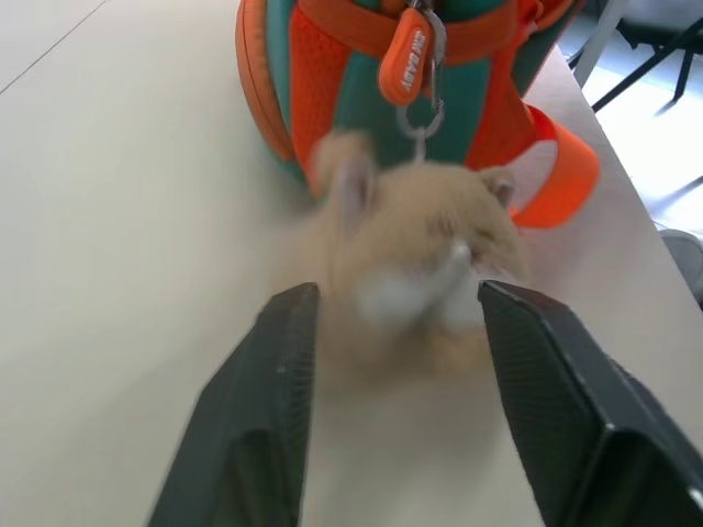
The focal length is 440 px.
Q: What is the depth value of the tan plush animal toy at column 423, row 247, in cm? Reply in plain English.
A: It's 10.9 cm away.
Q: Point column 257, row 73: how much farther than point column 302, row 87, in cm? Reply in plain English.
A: It's 2.9 cm farther away.
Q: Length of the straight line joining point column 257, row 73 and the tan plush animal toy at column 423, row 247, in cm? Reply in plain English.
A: About 12.9 cm.
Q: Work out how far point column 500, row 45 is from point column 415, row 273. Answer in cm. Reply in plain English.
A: About 9.1 cm, straight-line.
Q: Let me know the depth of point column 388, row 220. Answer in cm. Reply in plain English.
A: Roughly 11.5 cm from the viewpoint.
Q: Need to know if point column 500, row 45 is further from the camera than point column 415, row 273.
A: yep
